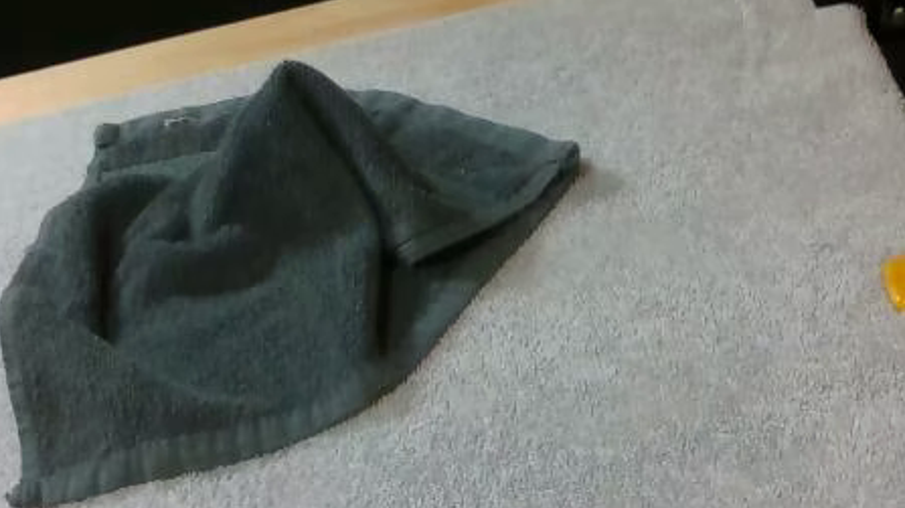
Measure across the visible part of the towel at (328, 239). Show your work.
Actual size ≈ 25.7 cm
Edges: (2, 351), (575, 155)
Size in pixels = √((575 − 2)² + (351 − 155)²) = 606 px
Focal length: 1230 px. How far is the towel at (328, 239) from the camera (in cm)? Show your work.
Depth = focal length × actual size / size in pixels = 1230 × 25.7 / 606 = 52.2 cm
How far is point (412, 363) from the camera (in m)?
0.49
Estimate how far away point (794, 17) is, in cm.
60.2
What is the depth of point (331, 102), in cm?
55.9
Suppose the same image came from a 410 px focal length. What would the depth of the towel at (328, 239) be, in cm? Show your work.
Depth = focal length × actual size / size in pixels = 410 × 25.7 / 606 = 17.4 cm
